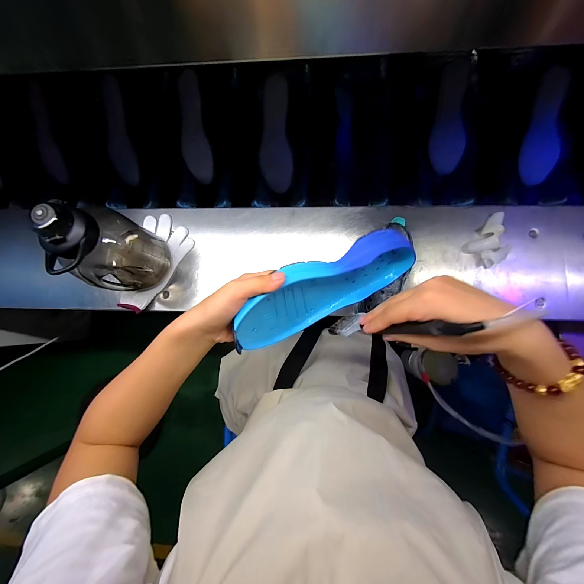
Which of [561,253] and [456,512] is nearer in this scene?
[456,512]

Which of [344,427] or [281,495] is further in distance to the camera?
[344,427]

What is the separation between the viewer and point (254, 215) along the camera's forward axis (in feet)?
1.805

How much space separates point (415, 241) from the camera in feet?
1.735

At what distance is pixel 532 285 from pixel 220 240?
2.179ft

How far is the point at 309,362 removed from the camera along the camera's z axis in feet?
1.430

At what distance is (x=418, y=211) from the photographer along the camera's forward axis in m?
0.526

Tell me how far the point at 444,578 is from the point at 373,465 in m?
0.074

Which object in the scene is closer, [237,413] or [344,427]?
[344,427]

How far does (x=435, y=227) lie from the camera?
522 millimetres

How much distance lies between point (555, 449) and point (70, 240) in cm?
62.6

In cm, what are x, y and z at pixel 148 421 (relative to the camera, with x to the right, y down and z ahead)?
(-16.3, 14.7, 28.0)

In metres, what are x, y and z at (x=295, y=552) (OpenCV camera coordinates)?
(0.002, 0.155, 0.146)

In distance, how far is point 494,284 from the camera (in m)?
0.502

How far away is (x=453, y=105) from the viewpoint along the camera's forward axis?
1.805 feet

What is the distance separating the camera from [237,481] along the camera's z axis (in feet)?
0.695

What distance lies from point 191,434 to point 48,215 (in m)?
1.202

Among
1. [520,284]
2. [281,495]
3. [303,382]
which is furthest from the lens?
[520,284]

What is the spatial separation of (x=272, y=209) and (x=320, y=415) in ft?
1.451

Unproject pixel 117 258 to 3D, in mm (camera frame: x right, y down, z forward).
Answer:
(-391, -74, 549)

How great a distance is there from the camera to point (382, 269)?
0.344 meters

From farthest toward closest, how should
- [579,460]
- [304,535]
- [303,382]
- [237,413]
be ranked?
[237,413]
[303,382]
[579,460]
[304,535]

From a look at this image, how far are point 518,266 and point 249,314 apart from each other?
1.889 ft
